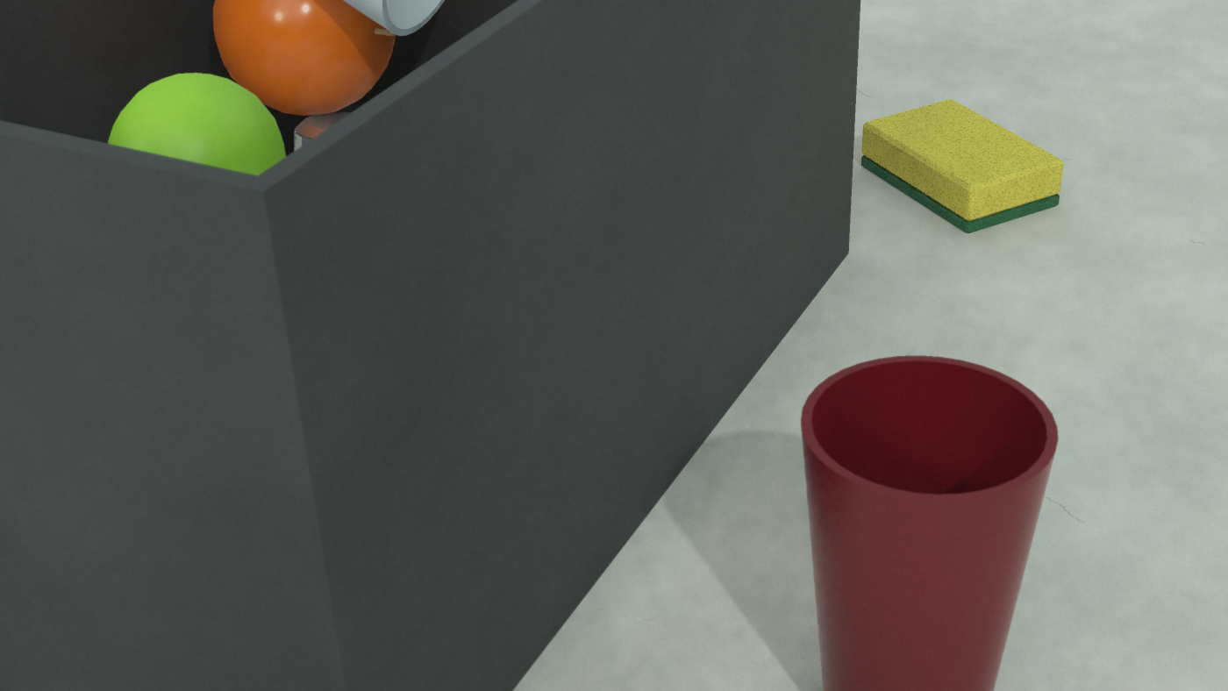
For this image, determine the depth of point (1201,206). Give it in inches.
That's 31.6 inches.
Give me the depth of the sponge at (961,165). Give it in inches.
Roughly 31.3 inches.
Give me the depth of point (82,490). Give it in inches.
Around 17.7 inches.
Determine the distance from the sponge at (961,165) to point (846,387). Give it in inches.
The distance is about 13.3 inches.
